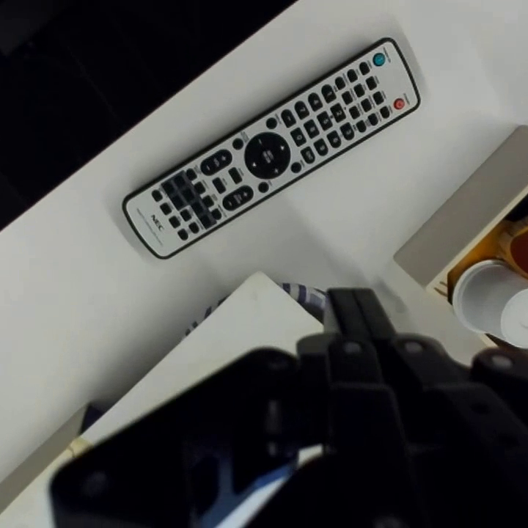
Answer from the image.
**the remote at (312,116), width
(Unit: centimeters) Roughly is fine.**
5 centimeters

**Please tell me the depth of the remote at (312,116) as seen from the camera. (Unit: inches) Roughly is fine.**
14 inches

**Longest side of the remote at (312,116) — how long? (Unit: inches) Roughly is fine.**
8 inches

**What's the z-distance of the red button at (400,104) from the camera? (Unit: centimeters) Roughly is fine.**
35 centimeters

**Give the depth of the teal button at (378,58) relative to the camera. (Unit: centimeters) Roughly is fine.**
34 centimeters

